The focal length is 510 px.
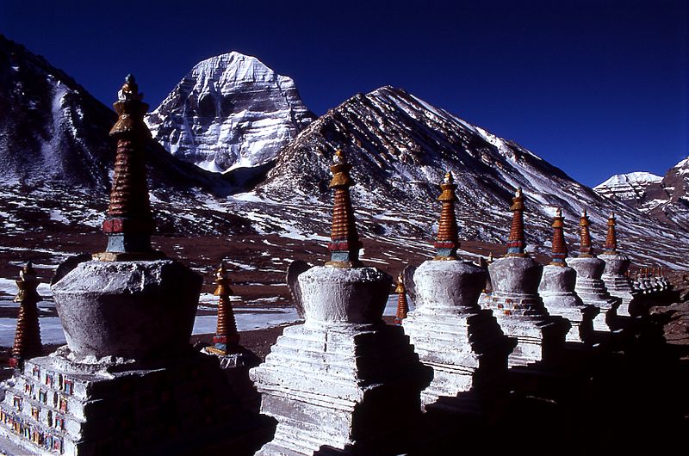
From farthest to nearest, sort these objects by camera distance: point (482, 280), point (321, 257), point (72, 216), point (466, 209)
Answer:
point (466, 209), point (72, 216), point (321, 257), point (482, 280)

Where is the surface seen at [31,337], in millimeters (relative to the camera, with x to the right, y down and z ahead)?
(-2664, 934, 4367)

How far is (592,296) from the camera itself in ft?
31.4

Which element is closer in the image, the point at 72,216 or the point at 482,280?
the point at 482,280

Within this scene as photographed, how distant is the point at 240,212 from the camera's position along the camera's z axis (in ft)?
166

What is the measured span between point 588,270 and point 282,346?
25.1 feet

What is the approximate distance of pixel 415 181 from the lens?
238 feet

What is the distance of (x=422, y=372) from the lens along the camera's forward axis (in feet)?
13.3

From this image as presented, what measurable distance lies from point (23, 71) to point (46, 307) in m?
67.5

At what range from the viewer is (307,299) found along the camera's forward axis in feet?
13.1

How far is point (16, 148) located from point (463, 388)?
65570 mm

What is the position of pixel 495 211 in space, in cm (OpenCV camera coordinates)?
(1933, -215, 6562)

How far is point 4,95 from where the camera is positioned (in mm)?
64250

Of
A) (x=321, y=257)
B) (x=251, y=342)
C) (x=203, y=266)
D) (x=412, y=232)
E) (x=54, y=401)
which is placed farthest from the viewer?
(x=412, y=232)

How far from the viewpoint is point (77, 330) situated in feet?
9.24

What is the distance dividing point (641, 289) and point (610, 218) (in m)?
2.82

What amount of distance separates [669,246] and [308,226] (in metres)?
48.3

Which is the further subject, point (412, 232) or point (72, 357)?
point (412, 232)

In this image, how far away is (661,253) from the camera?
57438 millimetres

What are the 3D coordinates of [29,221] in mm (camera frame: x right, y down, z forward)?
(-22849, -469, 37250)

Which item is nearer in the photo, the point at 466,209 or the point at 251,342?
the point at 251,342

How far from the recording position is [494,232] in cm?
5341

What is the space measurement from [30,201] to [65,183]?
11431 millimetres
